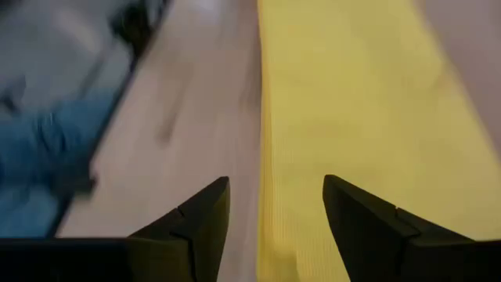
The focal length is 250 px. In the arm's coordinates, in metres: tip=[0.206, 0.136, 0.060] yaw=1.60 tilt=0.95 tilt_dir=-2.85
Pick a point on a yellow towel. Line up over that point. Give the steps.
Yellow towel: at (371, 121)
Going straight down, the gripper lands at: (305, 224)
Offset right in the image: about 0.058 m
Offset up in the image: about 0.073 m
Image right, in the arm's axes = (cos(yaw), sin(yaw)) = (cos(1.60), sin(1.60)) = (-0.029, 1.000)
Image up, in the arm's axes = (-sin(yaw), cos(yaw)) = (-1.000, -0.029)
Move = offset right * image right + offset up * image up = 0.058 * (-0.029, 1.000) + 0.073 * (-1.000, -0.029) = (-0.075, 0.056) m
Target = tip + move = (0.206, 0.136) + (-0.075, 0.056) = (0.131, 0.192) m
Distance to move = sqrt((-0.075)^2 + 0.056^2) = 0.094 m
Lined up to begin with (within 0.02 m)? 0.094 >= 0.02, so no
